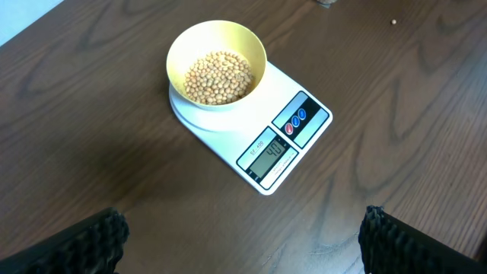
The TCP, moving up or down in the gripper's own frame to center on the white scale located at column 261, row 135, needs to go 0.071 meters down.
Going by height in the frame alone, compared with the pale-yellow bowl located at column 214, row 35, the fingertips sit lower.
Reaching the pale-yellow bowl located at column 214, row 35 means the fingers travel 0.041 meters to the left, 0.050 meters up and 0.280 meters forward.
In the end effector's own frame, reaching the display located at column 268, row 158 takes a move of 0.030 meters to the right, 0.095 meters down and 0.207 meters forward.
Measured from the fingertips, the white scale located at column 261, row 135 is 0.238 meters away.
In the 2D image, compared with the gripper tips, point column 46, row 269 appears lower.
